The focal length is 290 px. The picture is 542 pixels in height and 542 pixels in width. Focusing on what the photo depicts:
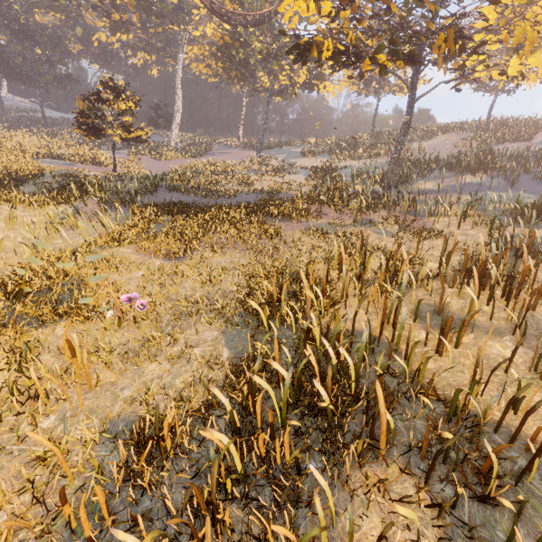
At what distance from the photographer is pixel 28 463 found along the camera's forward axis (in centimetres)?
430

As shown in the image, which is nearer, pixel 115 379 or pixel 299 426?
pixel 299 426

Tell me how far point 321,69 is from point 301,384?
36.3m

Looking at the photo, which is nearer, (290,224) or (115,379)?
(115,379)

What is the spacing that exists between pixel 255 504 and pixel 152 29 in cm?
6228

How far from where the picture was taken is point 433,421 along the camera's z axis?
449cm

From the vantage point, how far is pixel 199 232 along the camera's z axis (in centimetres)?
1220

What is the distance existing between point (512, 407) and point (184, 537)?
505 cm

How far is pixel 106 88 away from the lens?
2370 cm

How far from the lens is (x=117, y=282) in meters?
8.25

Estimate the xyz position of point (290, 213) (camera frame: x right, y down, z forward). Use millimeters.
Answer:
(959, -2894, 14522)

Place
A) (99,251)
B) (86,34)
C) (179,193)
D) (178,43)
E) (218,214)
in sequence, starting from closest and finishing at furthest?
(99,251), (218,214), (179,193), (178,43), (86,34)

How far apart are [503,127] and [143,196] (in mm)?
37202

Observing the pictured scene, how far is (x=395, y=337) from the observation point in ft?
20.5

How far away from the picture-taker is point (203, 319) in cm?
696

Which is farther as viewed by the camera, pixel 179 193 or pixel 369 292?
pixel 179 193

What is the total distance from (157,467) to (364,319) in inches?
193

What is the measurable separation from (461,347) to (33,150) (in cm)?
3849

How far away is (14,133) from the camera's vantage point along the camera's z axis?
42.6m

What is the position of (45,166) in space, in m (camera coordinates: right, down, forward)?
(-18.54, -8.67, 23.86)

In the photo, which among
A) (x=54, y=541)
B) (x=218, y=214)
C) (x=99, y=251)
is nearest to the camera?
(x=54, y=541)

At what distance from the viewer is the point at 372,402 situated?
484 centimetres

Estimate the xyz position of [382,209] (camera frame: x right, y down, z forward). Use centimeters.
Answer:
(575, -320, 1481)
